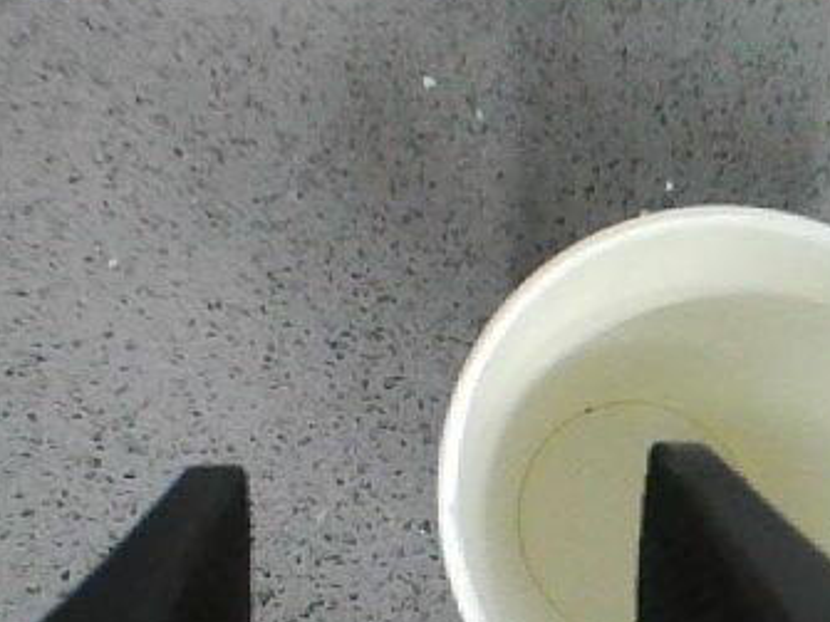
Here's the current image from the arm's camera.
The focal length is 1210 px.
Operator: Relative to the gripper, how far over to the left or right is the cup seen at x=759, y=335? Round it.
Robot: 2 in right
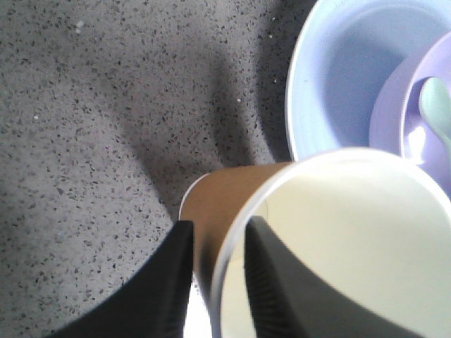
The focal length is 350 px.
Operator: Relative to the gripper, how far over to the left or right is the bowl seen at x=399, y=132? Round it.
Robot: 4 in right
